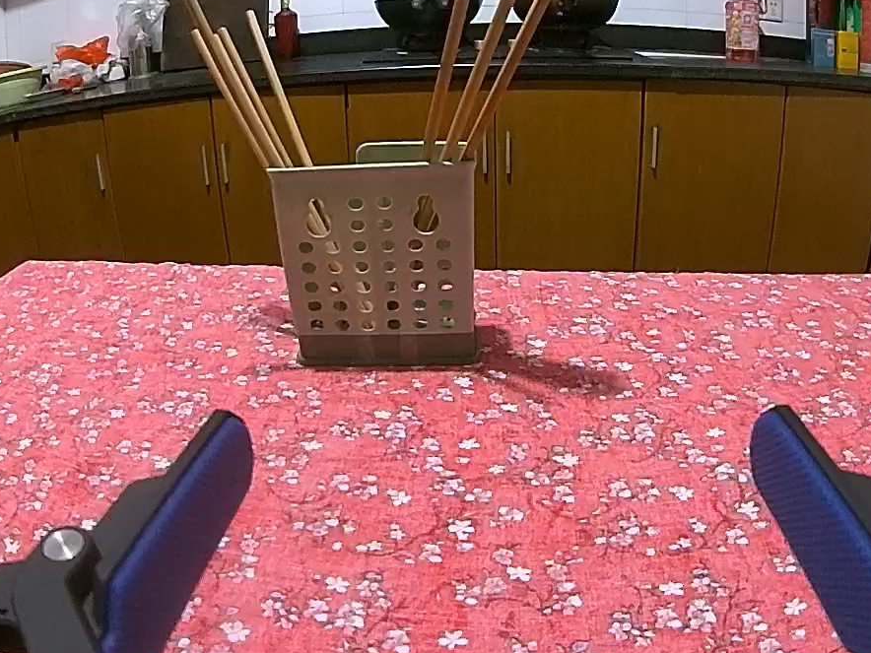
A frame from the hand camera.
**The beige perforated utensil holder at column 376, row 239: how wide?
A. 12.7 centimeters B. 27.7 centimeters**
A.

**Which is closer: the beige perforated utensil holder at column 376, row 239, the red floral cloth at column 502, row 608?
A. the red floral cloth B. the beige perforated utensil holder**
A.

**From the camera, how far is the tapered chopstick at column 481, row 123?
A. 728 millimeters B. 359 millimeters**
B.

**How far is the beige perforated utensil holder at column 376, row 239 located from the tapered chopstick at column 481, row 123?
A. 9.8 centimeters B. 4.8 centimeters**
A.

